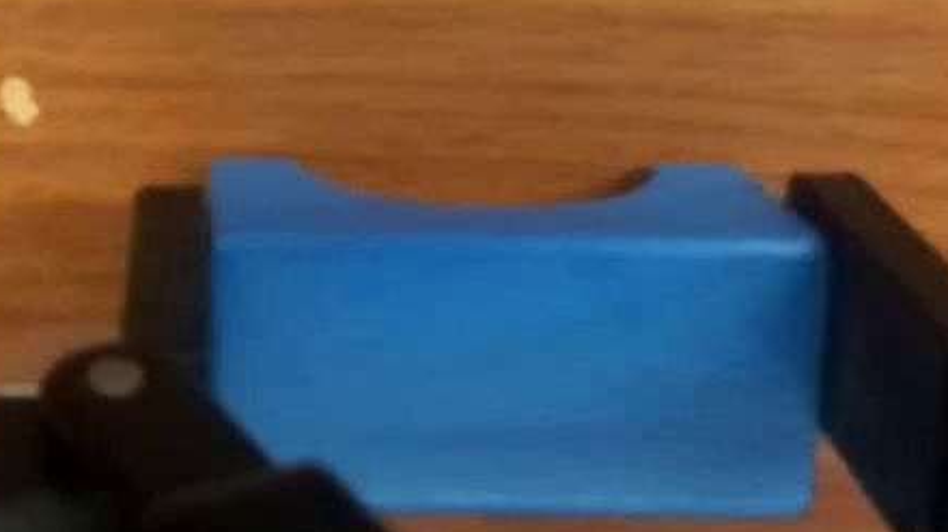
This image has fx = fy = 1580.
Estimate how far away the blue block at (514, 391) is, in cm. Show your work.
True size ≈ 3.1 cm
Opposite edges: (513, 515), (517, 207)
Size in the image = √((517 - 513)² + (515 - 207)²) = 308 px
Depth = focal length · true size / size in the image = 1580 · 3.1 / 308 = 15.9 cm
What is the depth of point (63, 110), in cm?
18.0
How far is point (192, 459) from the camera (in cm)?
10.9
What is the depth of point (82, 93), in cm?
18.0
